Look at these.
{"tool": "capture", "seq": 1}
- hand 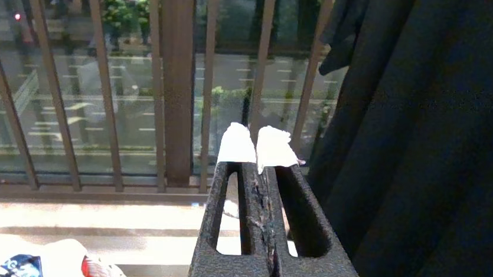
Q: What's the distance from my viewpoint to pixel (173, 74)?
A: From where the picture was taken, pixel (173, 74) is about 36.1 in away.
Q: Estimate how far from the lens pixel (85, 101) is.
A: The range from the camera to pixel (85, 101) is 38.0 in.
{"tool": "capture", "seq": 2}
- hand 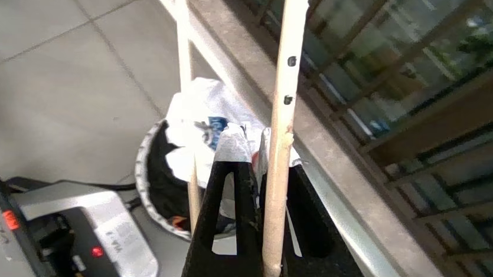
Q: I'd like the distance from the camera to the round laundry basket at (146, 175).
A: The round laundry basket at (146, 175) has a depth from the camera of 39.1 in.
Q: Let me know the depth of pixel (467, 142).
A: The range from the camera to pixel (467, 142) is 33.9 in.
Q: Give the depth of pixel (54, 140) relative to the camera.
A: The distance from the camera to pixel (54, 140) is 48.8 in.
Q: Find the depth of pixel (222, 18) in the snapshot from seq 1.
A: The depth of pixel (222, 18) in the snapshot from seq 1 is 33.2 in.
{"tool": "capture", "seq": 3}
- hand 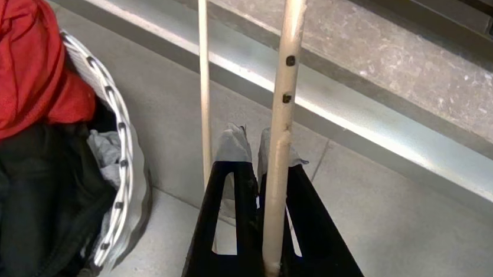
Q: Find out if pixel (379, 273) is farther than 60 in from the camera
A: No
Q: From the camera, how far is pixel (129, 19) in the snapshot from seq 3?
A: Pixel (129, 19) in the snapshot from seq 3 has a depth from the camera of 26.9 in.
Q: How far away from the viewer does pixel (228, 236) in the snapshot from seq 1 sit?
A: The picture puts pixel (228, 236) in the snapshot from seq 1 at a depth of 45.0 in.
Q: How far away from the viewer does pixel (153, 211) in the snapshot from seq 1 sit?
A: The camera sees pixel (153, 211) in the snapshot from seq 1 at a depth of 43.8 in.
